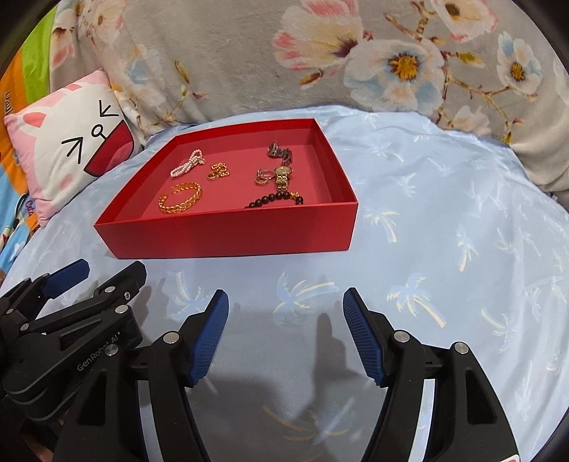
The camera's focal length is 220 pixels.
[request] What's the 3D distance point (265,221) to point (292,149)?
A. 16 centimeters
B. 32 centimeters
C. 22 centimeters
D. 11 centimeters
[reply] C.
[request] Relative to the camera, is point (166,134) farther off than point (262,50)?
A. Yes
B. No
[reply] A.
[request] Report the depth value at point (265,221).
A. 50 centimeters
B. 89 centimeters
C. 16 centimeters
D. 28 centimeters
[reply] C.
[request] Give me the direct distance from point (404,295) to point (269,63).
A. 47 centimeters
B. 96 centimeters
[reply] A.
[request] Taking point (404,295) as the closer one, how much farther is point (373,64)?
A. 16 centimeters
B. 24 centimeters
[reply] A.
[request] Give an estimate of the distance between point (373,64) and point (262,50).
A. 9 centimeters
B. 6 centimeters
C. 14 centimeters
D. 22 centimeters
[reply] D.
